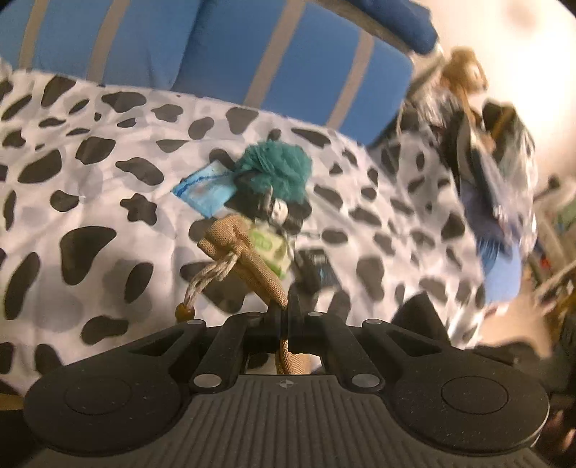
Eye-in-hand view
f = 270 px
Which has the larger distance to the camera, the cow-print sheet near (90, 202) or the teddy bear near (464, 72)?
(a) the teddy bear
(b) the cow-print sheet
a
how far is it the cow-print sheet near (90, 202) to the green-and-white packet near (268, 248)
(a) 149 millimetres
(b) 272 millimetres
b
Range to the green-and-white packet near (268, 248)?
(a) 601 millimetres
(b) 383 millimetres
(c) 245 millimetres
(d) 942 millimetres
b
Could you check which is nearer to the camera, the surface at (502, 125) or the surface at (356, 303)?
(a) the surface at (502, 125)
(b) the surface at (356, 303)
b
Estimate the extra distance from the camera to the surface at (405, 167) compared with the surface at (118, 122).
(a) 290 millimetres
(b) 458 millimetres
a
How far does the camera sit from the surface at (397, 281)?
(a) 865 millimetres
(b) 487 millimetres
b
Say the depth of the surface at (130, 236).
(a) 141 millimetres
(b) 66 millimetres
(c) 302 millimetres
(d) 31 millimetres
c
